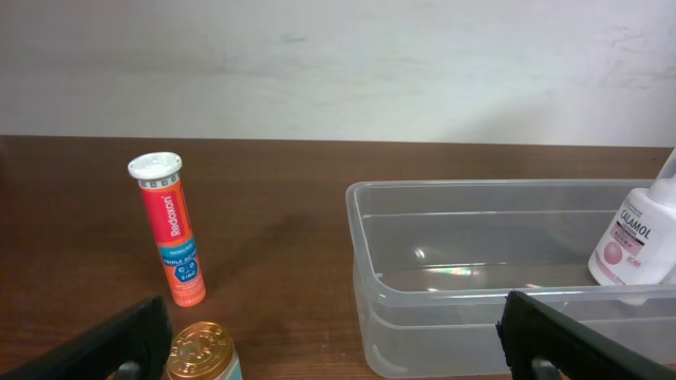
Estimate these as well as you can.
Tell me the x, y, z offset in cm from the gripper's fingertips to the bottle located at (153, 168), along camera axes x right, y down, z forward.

[-12.8, -4.9, 14.1]

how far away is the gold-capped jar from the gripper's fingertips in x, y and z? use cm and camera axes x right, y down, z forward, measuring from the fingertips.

[-8.2, 6.8, 11.2]

